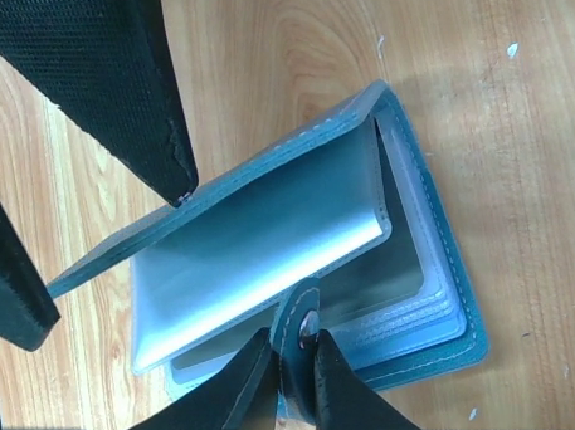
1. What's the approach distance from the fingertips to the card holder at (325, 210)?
16 mm
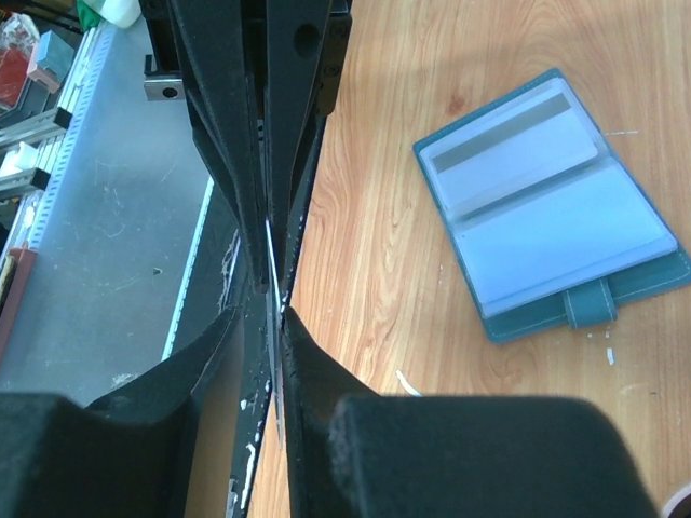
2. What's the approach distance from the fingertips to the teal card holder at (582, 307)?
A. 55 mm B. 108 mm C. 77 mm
A. 55 mm
